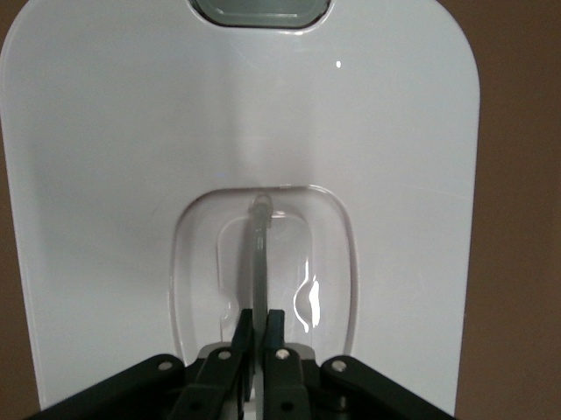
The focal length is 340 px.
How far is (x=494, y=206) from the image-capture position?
330mm

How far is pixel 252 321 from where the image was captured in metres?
0.150

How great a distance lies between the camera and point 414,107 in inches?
7.08

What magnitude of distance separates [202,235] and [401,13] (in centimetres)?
15.2

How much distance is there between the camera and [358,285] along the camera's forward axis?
0.656ft

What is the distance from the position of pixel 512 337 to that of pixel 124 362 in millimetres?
383

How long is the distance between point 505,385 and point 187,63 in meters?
0.449

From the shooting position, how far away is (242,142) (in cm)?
17.0

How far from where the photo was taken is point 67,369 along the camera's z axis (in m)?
0.186

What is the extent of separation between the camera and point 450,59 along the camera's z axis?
0.175 meters

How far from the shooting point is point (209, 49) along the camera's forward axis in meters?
0.155

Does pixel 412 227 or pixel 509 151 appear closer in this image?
pixel 412 227

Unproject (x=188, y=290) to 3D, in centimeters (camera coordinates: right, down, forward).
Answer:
(-5.3, 4.3, 18.9)

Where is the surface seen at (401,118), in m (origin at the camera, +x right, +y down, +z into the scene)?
(0.063, -0.051, 0.181)

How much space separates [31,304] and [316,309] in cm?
15.3

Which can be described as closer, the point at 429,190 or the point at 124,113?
the point at 124,113

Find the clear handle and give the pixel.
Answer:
[260,255]

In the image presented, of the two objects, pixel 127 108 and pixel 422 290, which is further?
pixel 422 290
